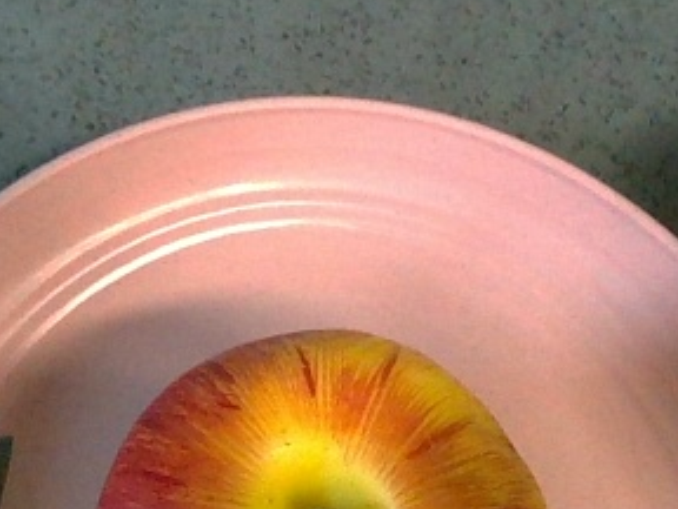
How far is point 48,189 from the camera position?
19.5 cm

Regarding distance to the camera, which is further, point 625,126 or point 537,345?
point 625,126

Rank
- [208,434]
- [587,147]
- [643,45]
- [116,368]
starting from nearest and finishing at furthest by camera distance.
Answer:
[208,434], [116,368], [587,147], [643,45]

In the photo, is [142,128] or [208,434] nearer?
[208,434]

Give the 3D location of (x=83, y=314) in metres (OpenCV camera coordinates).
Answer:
(-0.055, 0.013, 0.202)

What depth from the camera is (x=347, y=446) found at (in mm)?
135

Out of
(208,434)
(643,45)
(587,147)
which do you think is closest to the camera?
(208,434)

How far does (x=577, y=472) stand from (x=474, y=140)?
7.4cm

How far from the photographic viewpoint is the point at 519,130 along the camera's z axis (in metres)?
0.252

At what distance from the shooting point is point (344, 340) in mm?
147

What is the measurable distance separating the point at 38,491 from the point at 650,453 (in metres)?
0.125

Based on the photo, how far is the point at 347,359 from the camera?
0.468 ft

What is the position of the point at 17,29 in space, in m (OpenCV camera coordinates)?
(-0.089, -0.062, 0.253)

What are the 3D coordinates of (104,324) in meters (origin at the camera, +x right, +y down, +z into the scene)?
(-0.051, 0.015, 0.203)

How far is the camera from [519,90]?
0.851 feet

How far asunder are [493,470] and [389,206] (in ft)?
0.305

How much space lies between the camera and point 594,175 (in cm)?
24.8

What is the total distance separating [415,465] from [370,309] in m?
0.082

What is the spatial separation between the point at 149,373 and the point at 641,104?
153 mm

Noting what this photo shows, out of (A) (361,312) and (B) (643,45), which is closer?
(A) (361,312)

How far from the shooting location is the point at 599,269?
0.208 meters

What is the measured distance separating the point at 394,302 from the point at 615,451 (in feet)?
0.183

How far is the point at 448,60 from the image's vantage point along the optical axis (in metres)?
0.262
